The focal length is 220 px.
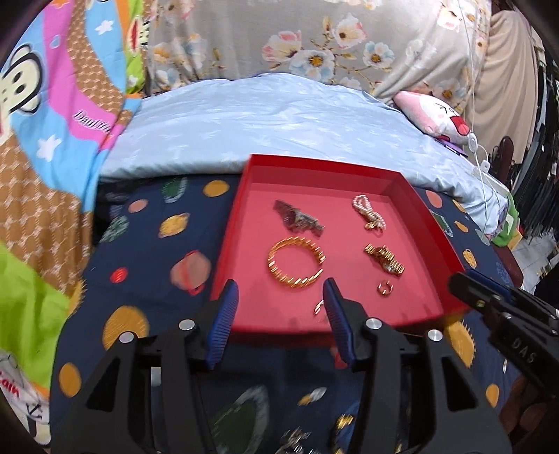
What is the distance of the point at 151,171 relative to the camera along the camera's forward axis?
0.288 metres

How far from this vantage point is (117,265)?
7.57 inches

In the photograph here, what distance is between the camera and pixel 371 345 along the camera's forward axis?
67mm

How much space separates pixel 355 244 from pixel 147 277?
0.785ft

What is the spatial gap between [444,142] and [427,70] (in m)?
0.427

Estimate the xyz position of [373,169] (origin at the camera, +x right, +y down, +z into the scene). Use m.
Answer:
(0.144, -0.088, 0.301)

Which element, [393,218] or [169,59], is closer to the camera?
[393,218]

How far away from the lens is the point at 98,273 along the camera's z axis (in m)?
0.179

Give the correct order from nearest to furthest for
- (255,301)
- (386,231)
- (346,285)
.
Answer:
(255,301), (346,285), (386,231)

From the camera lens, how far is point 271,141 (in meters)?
0.362

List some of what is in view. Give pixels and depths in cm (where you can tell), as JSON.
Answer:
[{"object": "pearl bracelet", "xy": [368, 216]}, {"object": "gold watch", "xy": [384, 263], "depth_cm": 22.2}, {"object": "red tray", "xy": [433, 222], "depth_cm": 22.1}, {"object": "gold bangle", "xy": [297, 262]}, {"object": "pink plush", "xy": [433, 112], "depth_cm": 68.0}, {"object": "light blue quilt", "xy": [280, 118], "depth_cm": 46.5}]

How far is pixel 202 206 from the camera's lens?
27.6 centimetres

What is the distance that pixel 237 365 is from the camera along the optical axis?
0.141 metres

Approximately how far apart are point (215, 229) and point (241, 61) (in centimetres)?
95.4

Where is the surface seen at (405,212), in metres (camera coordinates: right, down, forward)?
(0.189, -0.022, 0.285)

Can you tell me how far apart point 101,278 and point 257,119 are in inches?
17.22

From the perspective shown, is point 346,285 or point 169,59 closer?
point 346,285

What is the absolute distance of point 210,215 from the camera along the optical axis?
0.265m
